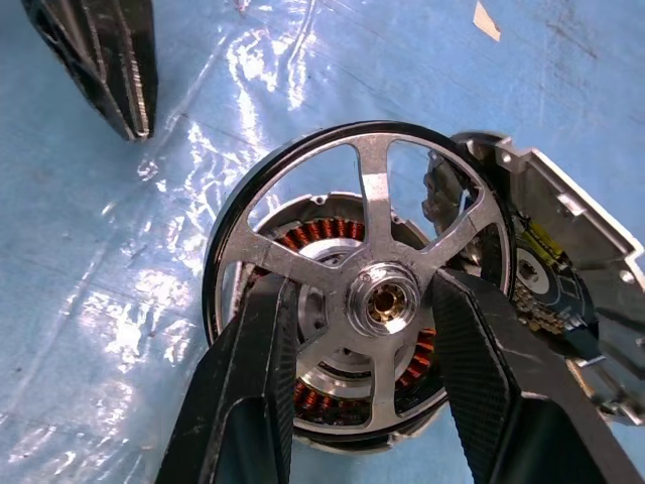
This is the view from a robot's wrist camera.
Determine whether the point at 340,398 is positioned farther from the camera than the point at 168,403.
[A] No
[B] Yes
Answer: A
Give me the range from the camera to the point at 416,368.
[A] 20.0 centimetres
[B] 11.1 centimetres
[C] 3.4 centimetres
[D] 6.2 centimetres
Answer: B
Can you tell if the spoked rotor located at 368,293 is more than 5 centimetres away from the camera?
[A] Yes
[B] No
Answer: A
